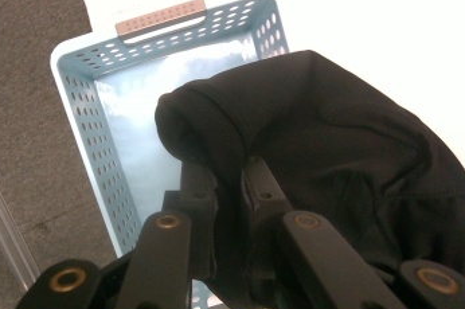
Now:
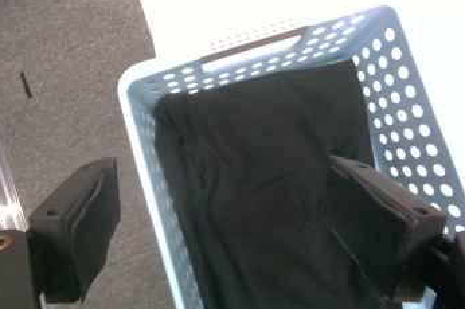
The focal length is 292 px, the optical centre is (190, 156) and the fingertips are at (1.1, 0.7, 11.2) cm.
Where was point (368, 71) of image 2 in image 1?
[265, 45]
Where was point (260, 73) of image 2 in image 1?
[179, 43]
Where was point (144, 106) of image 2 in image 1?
[79, 74]
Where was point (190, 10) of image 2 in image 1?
out of view
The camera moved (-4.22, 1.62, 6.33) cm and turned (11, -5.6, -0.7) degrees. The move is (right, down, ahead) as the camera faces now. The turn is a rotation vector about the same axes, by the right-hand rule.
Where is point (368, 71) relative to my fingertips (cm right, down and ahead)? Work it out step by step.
In image 1: (265, 45)
Lens distortion: small
Corrected for the turn = (265, 45) rotated by (-11, 5.6, 0.7) degrees = (293, 104)
Disparity in x = 293 - 368 = -75 px
Pixels from centre = 293 - 190 = 103 px
Depth = (focal length · move right - pixels from centre · move ahead) / disparity = (292 · (-4.22) - 103 · 6.33) / (-75) = (-1232.24 - 651.99) / (-75) = -1884.23 / (-75) = 25.1 cm
Right of the camera ≈ 15.5 cm
Down from the camera ≈ -7.4 cm
From the fingertips = (right, down, depth) - fingertips = (15.5, -7.4, 25.1) - (1.1, 0.7, 11.2) = (14.4, -8.1, 13.9) cm
Between the fingers? no
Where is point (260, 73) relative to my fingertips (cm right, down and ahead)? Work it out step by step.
In image 1: (179, 43)
Lens distortion: small
Corrected for the turn = (179, 43) rotated by (-11, 5.6, 0.7) degrees = (208, 104)
Disparity in x = 208 - 260 = -52 px
Pixels from centre = 208 - 190 = 18 px
Depth = (focal length · move right - pixels from centre · move ahead) / disparity = (292 · (-4.22) - 18 · 6.33) / (-52) = (-1232.24 - 113.94) / (-52) = -1346.18 / (-52) = 25.9 cm
Right of the camera = (x - centre x) · depth / focal length = (260 - 190) · 25.9 / 292 = 6.2 cm
Down from the camera = (y - centre y) · depth / focal length = (73 - 156) · 25.9 / 292 = -7.4 cm
From the fingertips = (right, down, depth) - fingertips = (6.2, -7.4, 25.9) - (1.1, 0.7, 11.2) = (5.1, -8.1, 14.7) cm
Between the fingers? no
